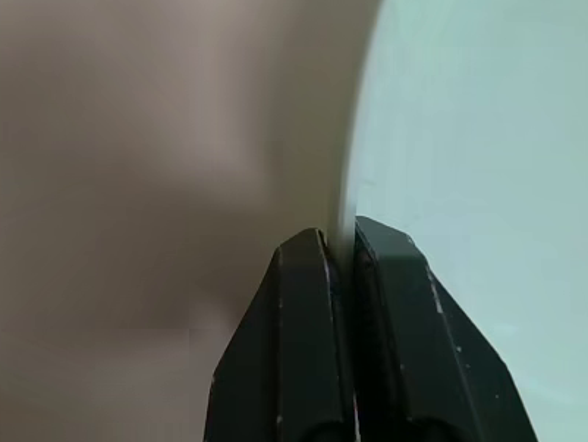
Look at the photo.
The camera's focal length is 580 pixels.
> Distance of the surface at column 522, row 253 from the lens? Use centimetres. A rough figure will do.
Approximately 12 centimeters
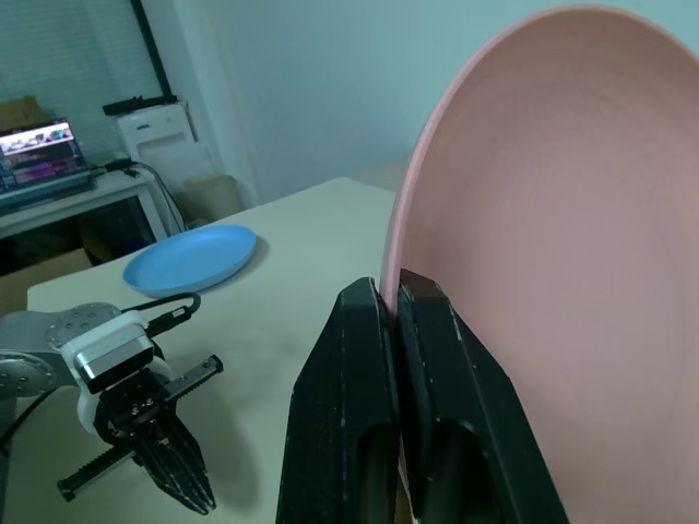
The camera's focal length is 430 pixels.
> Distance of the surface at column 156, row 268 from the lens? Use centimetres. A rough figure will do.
Approximately 69 centimeters
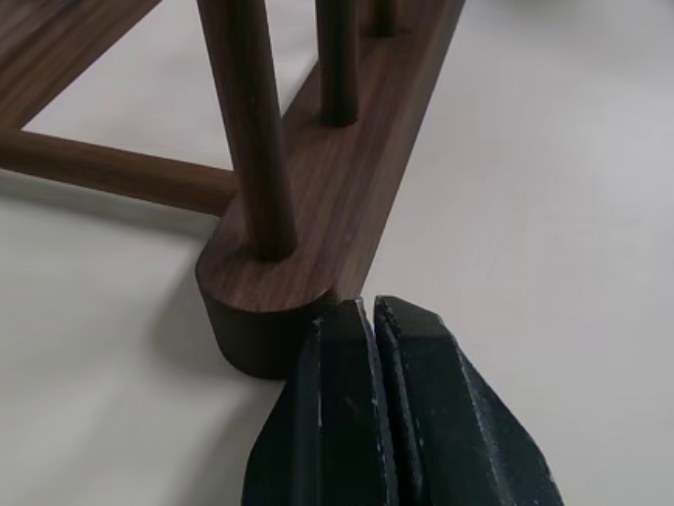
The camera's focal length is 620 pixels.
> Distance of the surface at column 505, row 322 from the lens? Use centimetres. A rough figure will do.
Approximately 11 centimeters
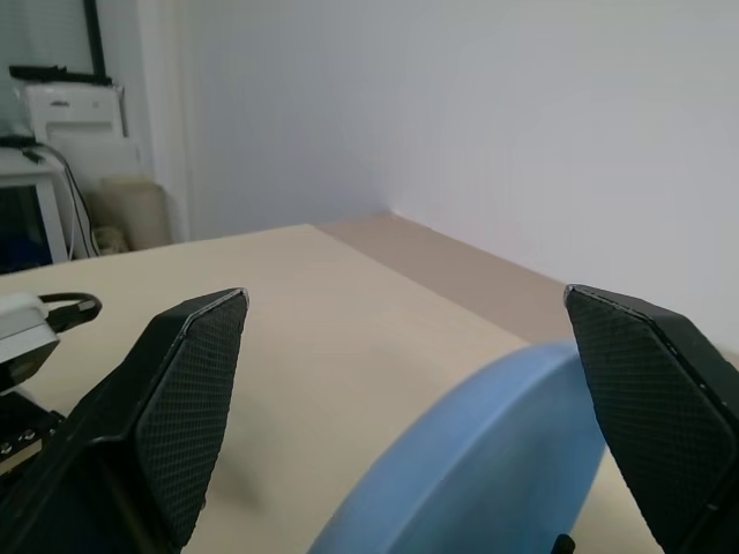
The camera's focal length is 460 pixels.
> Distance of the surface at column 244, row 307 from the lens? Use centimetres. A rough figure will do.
Approximately 10 centimeters
